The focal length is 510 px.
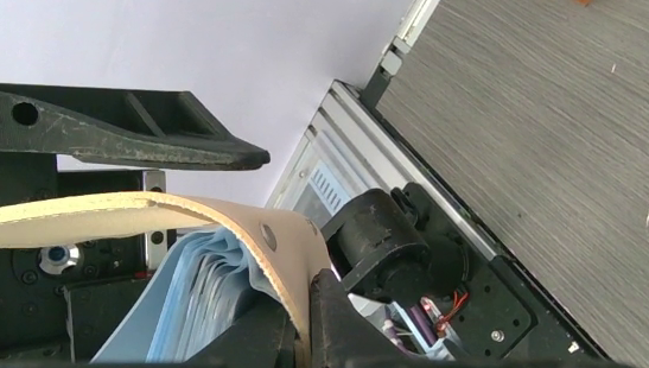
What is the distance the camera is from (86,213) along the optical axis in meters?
0.124

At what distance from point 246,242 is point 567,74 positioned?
1.375ft

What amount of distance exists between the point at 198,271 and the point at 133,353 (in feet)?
0.082

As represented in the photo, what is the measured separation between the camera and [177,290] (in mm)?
120

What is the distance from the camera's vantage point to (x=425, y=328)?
0.516 m

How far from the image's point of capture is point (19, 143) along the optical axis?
0.164 metres

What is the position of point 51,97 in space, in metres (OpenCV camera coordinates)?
(-0.096, -0.030, 0.180)

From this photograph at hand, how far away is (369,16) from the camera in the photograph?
0.669 m

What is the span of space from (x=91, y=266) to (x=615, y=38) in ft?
1.379

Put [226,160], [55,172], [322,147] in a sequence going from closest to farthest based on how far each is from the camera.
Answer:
[226,160] → [55,172] → [322,147]

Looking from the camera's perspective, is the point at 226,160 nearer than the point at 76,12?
Yes

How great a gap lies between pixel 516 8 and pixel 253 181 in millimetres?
416

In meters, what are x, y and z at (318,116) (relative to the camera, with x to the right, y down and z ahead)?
(-0.009, -0.092, 0.723)

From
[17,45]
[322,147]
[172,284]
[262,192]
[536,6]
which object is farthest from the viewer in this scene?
[262,192]

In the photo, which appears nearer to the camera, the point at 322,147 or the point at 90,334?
the point at 90,334

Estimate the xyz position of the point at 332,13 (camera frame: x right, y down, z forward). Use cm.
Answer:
(1.0, -20.9, 64.7)

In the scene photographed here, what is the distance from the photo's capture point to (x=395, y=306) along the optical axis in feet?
1.811

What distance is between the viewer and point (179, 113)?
19.9 centimetres

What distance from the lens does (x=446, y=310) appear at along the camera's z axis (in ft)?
1.608

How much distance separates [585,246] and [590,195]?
0.041m

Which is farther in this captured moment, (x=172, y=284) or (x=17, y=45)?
(x=17, y=45)

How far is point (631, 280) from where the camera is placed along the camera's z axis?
14.98 inches

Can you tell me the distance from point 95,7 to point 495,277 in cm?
47.0
